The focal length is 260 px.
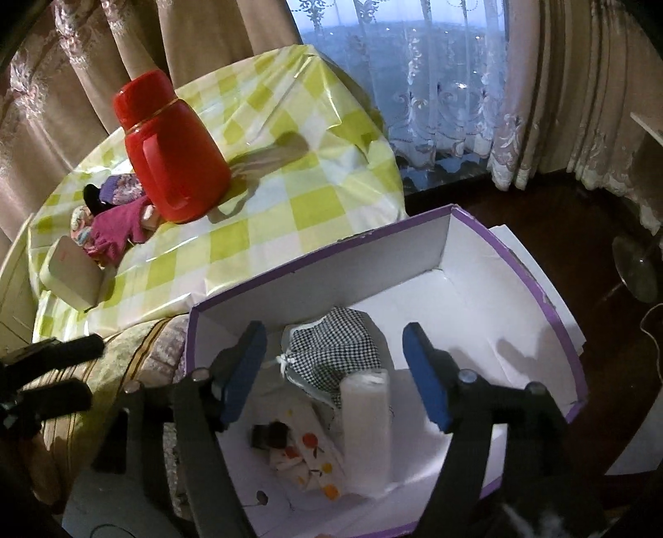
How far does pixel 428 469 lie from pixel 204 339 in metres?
0.278

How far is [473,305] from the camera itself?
28.8 cm

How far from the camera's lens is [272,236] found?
0.284m

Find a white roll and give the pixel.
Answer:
[367, 422]

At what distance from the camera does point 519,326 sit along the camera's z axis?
8.34 inches

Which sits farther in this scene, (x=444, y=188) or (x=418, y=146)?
(x=444, y=188)

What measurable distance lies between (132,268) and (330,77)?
0.433 m

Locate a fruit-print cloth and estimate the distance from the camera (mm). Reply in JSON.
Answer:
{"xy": [307, 451], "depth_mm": 211}

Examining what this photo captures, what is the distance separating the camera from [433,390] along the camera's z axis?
0.077 metres

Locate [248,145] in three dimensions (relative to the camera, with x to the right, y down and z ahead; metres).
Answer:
(-0.173, -0.233, 0.451)

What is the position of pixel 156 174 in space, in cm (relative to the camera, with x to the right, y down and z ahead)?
(-21.7, -10.7, 24.1)

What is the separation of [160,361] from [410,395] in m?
0.263

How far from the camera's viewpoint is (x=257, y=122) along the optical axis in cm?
43.6

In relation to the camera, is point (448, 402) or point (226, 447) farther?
point (226, 447)

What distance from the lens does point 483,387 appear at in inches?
2.65

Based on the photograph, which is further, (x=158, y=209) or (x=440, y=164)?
(x=440, y=164)

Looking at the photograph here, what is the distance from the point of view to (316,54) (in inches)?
12.28

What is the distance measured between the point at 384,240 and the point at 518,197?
1268 mm

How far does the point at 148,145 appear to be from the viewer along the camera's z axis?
228 mm
